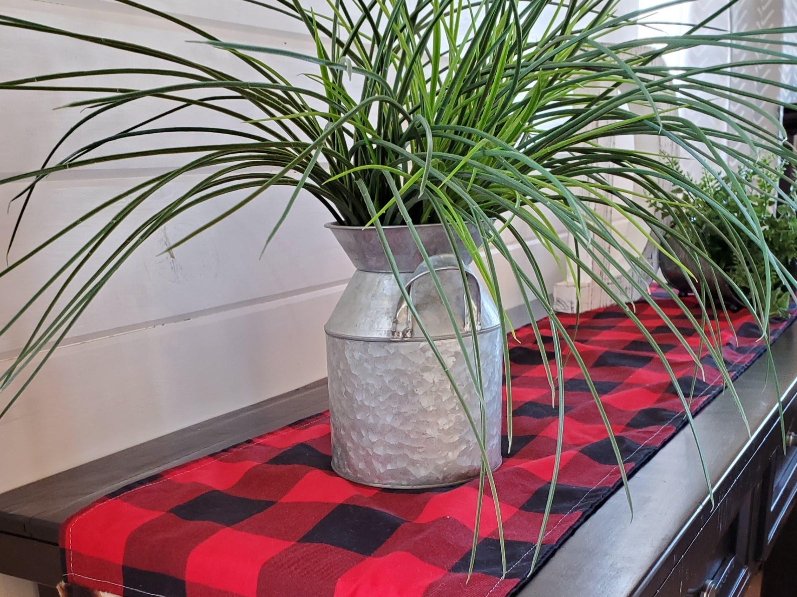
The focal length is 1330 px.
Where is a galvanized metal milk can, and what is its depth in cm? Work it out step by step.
Pixel: (405, 365)
Edge pixels: (402, 228), (416, 487)
Size in pixels = √((416 - 402)² + (487 - 228)²) = 259 px
Physical size ≈ 19.7 cm
Depth = focal length · physical size / size in pixels = 1330 · 19.7 / 259 = 101.2 cm
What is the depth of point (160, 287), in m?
1.223
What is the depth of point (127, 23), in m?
1.155
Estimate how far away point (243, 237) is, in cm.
131.3
